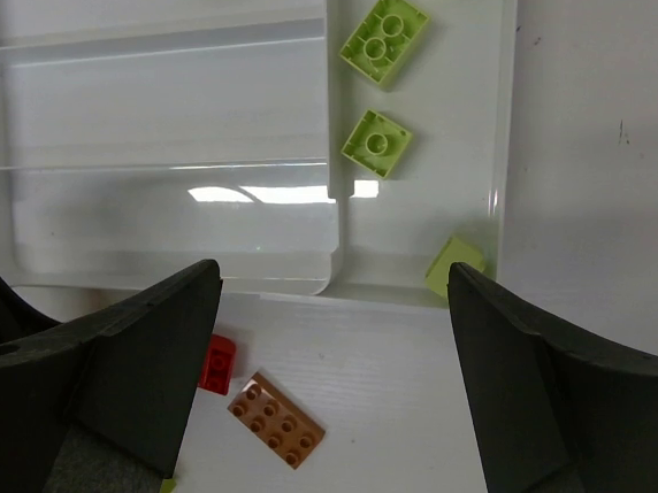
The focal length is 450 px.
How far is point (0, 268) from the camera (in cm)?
34.8
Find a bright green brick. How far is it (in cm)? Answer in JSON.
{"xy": [383, 41], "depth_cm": 26.1}
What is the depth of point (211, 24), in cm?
30.2
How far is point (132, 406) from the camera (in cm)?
9.2
